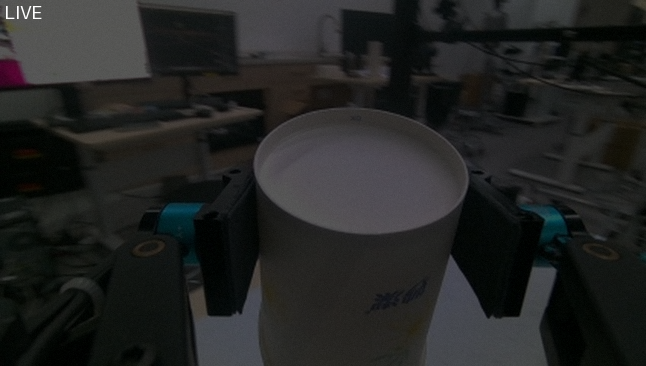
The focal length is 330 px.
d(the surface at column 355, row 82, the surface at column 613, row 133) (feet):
7.3
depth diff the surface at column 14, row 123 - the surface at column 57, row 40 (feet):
2.5
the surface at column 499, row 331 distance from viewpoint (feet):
1.3
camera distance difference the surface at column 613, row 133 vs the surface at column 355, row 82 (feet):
1.7
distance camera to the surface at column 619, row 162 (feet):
8.9
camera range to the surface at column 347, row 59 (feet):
9.4
